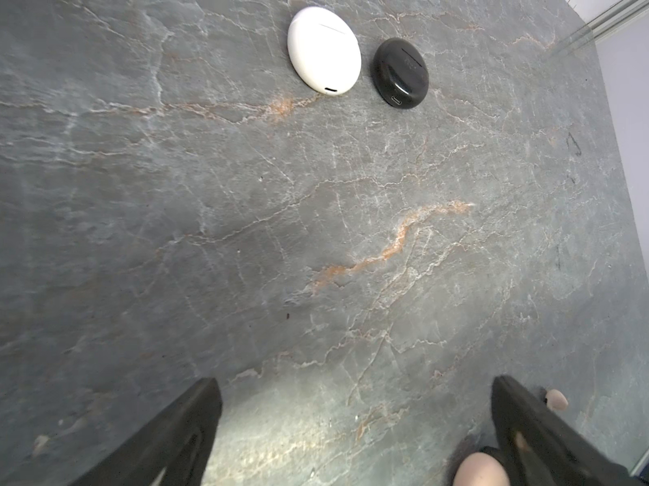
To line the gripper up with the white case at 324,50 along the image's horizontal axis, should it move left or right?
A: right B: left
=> B
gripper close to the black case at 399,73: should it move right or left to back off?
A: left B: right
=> A
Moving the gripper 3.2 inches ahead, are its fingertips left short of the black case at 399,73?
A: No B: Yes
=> B
